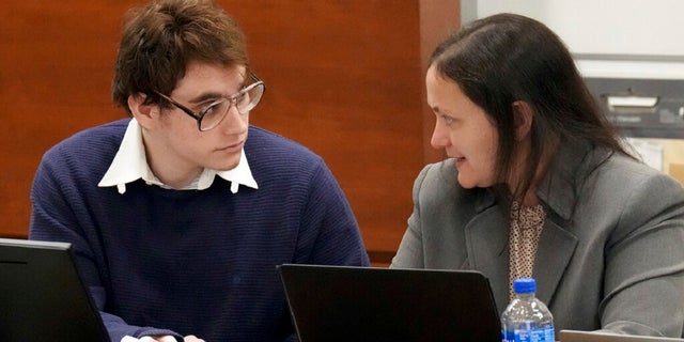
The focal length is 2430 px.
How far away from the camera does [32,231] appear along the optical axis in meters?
5.36

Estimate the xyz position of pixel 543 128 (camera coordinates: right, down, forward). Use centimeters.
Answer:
(38, -8, 457)

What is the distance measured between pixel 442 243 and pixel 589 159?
40cm

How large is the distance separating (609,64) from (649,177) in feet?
9.71

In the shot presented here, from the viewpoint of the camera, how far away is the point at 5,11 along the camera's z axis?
770 centimetres

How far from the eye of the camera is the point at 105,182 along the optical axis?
5302mm

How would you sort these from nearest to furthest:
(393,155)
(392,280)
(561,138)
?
(392,280), (561,138), (393,155)

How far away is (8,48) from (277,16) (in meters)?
0.99

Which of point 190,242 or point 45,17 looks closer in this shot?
point 190,242

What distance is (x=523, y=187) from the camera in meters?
4.67

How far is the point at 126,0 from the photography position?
7414 mm

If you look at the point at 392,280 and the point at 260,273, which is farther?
the point at 260,273

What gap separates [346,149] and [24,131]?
115 centimetres

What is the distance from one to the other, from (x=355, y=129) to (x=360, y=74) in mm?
195

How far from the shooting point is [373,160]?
7300 mm

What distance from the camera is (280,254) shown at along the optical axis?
524 cm

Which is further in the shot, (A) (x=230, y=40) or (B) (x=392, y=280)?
(A) (x=230, y=40)

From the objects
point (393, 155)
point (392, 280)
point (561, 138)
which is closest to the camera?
point (392, 280)

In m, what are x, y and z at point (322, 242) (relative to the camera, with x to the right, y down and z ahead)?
(-0.04, 0.15, 5.27)

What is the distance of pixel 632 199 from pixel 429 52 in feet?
8.48

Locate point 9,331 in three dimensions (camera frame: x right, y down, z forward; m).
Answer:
(-0.57, 0.28, 4.17)

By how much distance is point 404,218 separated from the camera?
7315 millimetres

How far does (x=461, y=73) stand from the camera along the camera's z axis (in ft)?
15.0
